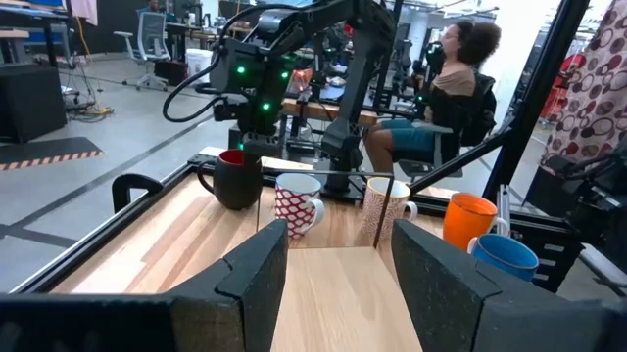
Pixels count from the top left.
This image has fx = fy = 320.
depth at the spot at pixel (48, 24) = 3.53 meters
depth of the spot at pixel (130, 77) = 5.39 meters
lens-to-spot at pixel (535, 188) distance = 2.87 meters
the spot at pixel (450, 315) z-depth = 0.07 meters
